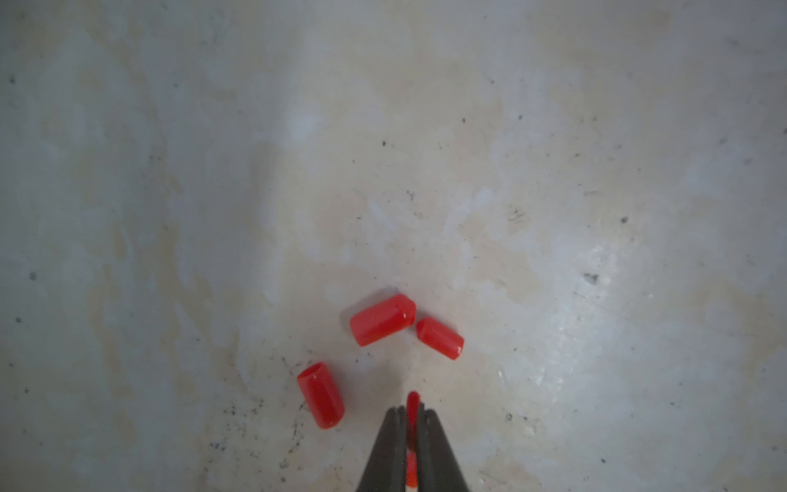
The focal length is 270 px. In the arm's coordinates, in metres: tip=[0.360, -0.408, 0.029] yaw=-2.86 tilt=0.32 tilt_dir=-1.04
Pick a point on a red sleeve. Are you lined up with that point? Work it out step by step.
Red sleeve: at (412, 400)
Spot straight below the gripper: (400, 412)
Gap right in the image ≈ 0.004 m
Gap up in the image ≈ -0.002 m
Image right, in the arm's axes = (cos(yaw), sin(yaw)) = (cos(-2.86), sin(-2.86)) = (-0.961, -0.278)
Image up, in the arm's axes = (-sin(yaw), cos(yaw)) = (0.278, -0.961)
Move = gap right × image right + gap up × image up = 0.004 × (-0.961, -0.278) + (-0.002) × (0.278, -0.961) = (-0.004, 0.001) m
New position = tip + move = (0.360, -0.408) + (-0.004, 0.001) = (0.356, -0.407) m
Length of the move = √((-0.004)² + 0.001²) = 0.004 m
Lined up (within 0.02 m)? 0.004 < 0.02, so yes
